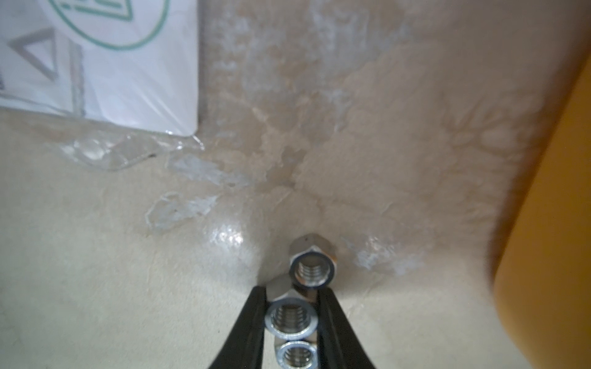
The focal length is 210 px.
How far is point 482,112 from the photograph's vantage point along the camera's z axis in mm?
71

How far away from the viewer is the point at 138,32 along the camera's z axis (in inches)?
2.39

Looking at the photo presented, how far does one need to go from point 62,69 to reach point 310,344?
0.442 feet

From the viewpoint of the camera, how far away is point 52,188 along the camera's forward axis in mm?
85

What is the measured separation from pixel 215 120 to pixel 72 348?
0.152m

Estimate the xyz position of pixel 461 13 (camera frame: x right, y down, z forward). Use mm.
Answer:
(51, -48, 62)

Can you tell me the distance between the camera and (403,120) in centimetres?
7.3

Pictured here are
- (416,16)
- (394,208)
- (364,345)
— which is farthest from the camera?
(364,345)

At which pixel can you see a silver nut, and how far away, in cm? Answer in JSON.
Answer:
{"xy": [292, 320], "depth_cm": 9.0}

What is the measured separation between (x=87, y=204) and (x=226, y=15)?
89 millimetres

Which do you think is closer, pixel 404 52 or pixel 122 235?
pixel 404 52

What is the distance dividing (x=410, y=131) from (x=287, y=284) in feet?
0.244

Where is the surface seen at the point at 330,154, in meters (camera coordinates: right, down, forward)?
(0.014, -0.010, 0.077)

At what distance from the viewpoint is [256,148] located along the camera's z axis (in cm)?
7.7

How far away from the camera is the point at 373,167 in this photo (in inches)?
3.10

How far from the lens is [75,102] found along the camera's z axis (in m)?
0.070

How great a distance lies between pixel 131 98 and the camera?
0.219 feet

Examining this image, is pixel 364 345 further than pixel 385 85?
Yes
